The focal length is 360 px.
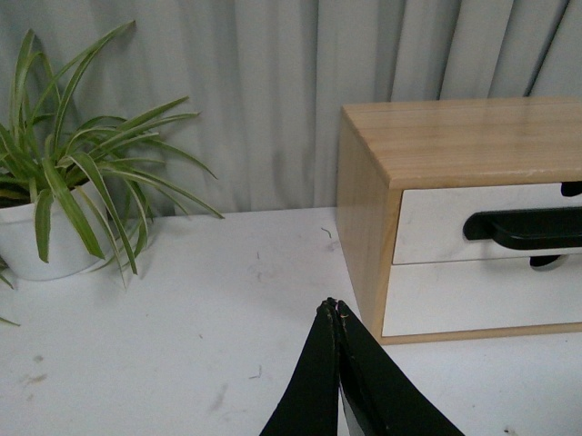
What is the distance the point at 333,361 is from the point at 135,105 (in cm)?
60.1

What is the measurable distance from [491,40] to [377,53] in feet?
0.541

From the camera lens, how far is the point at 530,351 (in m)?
0.399

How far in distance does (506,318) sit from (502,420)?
10.6cm

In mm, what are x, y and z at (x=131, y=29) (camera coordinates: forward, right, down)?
(519, -230, -280)

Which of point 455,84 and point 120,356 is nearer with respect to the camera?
point 120,356

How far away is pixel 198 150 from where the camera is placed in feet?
2.021

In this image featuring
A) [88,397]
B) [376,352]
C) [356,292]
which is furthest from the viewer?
[356,292]

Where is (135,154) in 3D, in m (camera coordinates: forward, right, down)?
(0.605, -0.261, -0.114)

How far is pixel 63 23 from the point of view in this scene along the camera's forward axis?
499 mm

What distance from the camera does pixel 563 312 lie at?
15.56 inches

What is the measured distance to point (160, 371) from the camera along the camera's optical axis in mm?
401

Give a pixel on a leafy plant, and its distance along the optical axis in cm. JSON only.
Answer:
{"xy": [64, 182], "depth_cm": 45.4}

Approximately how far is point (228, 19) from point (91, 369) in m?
0.494

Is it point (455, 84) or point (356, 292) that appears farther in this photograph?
point (455, 84)

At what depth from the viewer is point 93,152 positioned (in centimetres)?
53.8

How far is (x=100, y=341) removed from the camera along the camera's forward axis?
0.438 meters

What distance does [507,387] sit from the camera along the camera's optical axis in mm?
365
